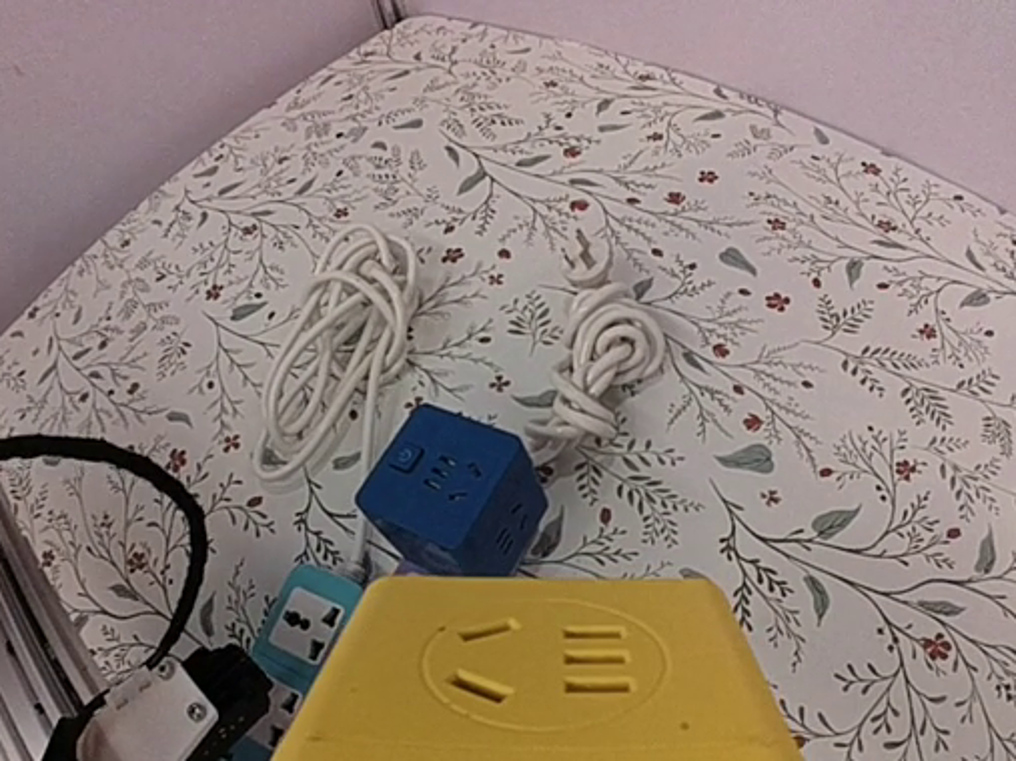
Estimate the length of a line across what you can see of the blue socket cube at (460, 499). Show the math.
Physical size ~ 8.3 cm
Endpoints: (380, 459), (534, 536)
Size in the image = sqrt((534 - 380)**2 + (536 - 459)**2) = 172 px
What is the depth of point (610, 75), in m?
0.593
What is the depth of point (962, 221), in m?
0.446
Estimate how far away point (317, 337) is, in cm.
46.0
